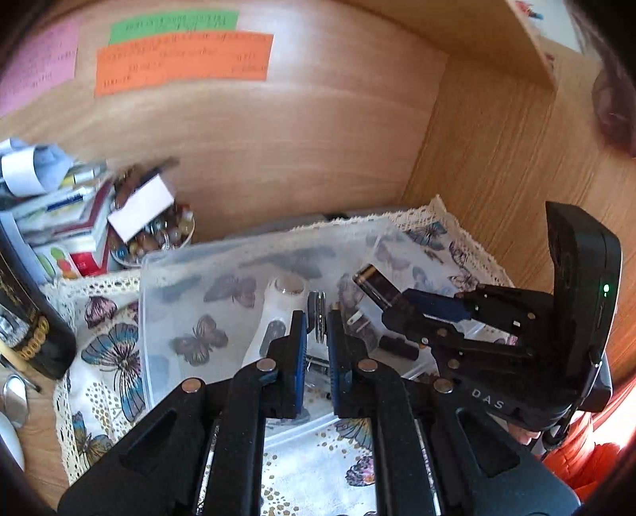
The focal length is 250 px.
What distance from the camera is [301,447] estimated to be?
0.471 feet

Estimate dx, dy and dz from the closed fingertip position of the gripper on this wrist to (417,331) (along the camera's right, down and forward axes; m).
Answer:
(0.065, 0.015, 0.015)

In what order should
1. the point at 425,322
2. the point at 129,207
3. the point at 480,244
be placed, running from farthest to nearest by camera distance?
the point at 480,244
the point at 129,207
the point at 425,322

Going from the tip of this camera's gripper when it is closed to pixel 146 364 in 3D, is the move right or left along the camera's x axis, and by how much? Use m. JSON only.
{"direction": "left", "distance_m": 0.099}

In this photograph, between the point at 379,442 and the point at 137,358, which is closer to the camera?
the point at 379,442

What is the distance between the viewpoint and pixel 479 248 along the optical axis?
0.349m

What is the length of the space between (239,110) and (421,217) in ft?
1.135

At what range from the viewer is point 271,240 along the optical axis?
0.987 feet

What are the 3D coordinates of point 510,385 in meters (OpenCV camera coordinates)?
(0.096, 0.065, 0.081)

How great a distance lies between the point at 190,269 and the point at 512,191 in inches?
17.87

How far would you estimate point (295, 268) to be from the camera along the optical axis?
287 mm

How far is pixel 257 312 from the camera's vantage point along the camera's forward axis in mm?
233

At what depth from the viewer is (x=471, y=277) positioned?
342 millimetres

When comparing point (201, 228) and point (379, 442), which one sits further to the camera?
point (201, 228)

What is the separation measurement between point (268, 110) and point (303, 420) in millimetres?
331

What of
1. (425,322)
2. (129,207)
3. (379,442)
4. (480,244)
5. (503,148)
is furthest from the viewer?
(480,244)

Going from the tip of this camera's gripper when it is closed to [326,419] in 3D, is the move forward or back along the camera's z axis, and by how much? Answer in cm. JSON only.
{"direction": "forward", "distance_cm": 3.4}

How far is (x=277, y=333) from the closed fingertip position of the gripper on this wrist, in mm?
66

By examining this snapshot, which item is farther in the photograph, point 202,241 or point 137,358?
point 202,241

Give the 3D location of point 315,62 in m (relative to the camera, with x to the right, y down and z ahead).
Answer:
(-0.004, -0.246, 0.239)

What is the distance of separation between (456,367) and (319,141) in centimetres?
32.5

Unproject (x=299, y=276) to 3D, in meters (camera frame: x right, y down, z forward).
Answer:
(-0.022, 0.023, 0.280)

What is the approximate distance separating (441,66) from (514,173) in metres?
0.232

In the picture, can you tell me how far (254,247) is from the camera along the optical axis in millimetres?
290

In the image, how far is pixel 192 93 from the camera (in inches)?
7.94

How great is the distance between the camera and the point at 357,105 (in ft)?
1.015

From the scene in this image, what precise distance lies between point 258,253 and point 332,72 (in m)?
0.260
